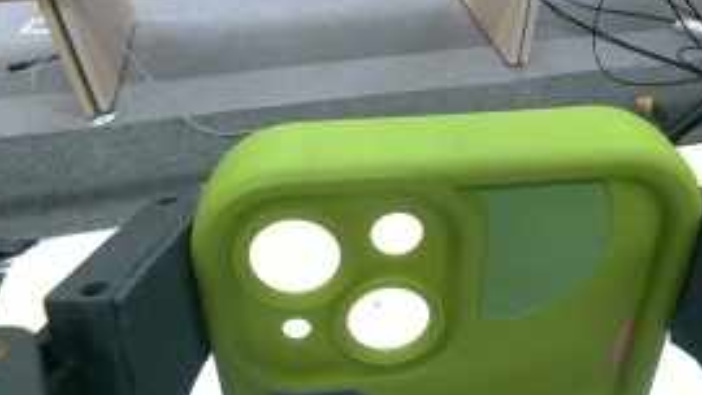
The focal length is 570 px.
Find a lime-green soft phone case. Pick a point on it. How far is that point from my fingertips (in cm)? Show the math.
Where the fingertips would meet: pixel (441, 212), depth ≈ 11.4 cm
Lime-green soft phone case: pixel (443, 255), depth ≈ 8.3 cm
Ahead = object depth − fingertip depth = 8.3 − 11.4 = -3.1 cm
Right of the fingertips ≈ -0.2 cm
Down from the fingertips ≈ 0.5 cm
Total distance = √(ahead² + right² + down²) = √((-3.1)² + (-0.2)² + 0.5²) = 3.1 cm
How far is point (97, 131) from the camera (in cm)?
147.1
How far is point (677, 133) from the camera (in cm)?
136.0
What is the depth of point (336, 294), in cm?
8.4
